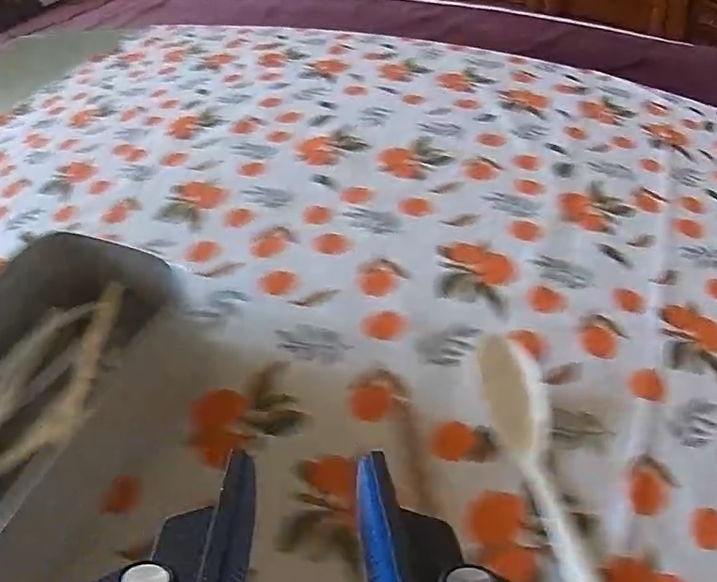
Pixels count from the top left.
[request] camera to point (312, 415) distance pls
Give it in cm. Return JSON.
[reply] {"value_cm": 26.8}
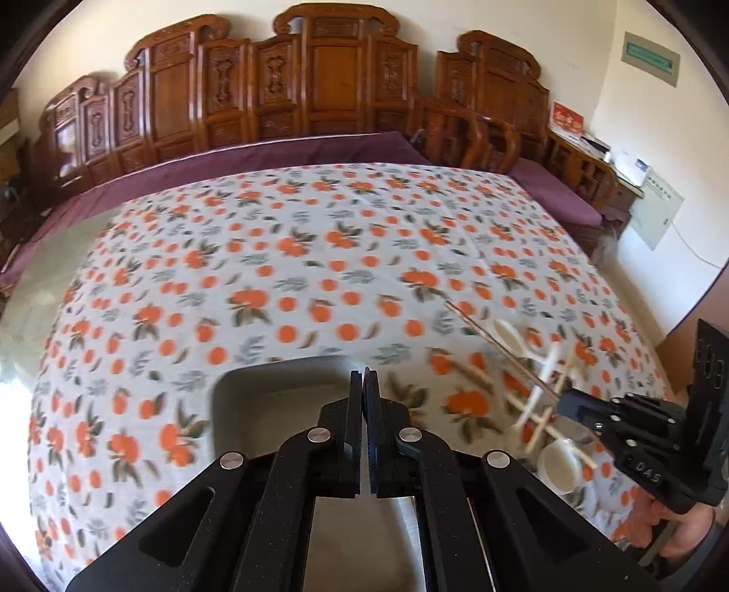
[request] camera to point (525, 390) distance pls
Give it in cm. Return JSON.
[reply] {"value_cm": 25.5}
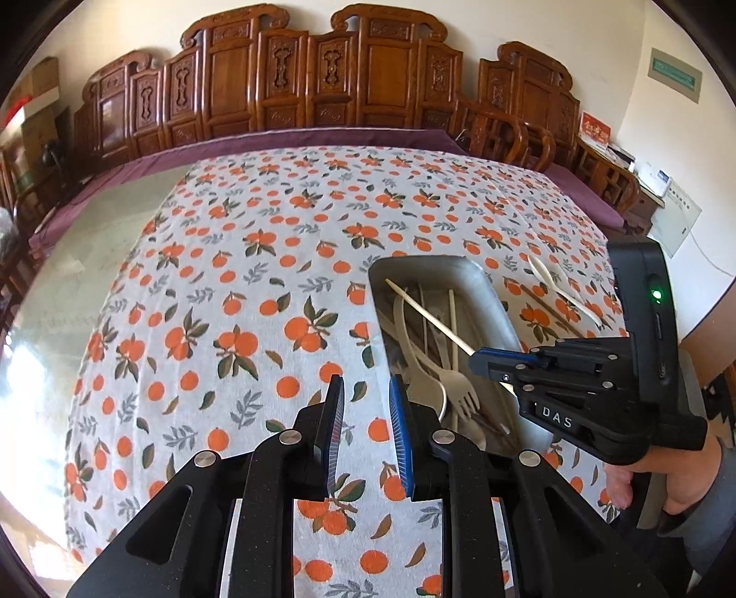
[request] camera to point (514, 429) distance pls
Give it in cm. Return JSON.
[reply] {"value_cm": 21.9}
